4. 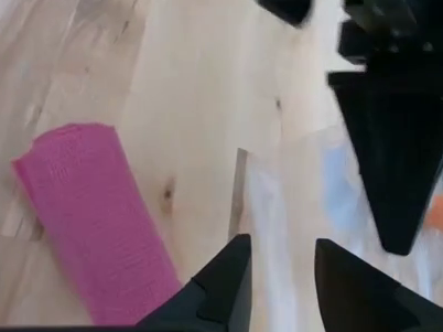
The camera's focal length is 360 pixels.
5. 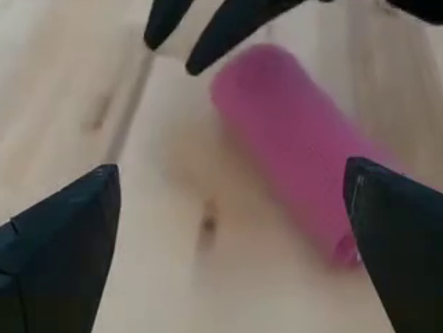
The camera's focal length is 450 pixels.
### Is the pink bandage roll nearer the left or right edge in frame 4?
Left

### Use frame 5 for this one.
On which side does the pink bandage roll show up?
Right

